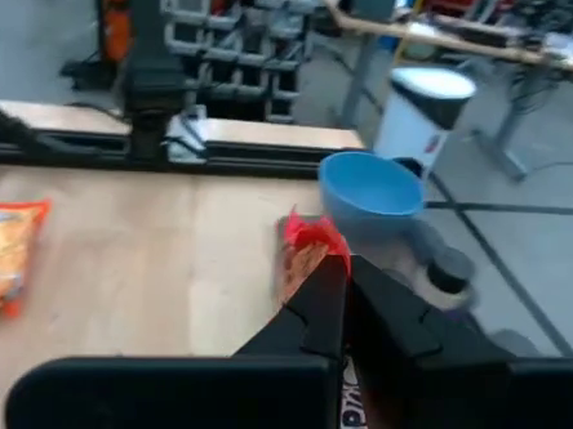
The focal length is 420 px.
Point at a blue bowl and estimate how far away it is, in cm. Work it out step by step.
Location: (372, 190)
Opposite edges: (321, 196), (423, 196)
Span in pixels = 423 - 321 = 102 px
Physical span ≈ 14.4 cm
Distance from the camera = focal length × physical span / span in pixels = 420 × 14.4 / 102 = 59.3 cm
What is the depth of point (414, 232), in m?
0.529
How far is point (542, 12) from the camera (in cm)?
283.6
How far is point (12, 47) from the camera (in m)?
2.633
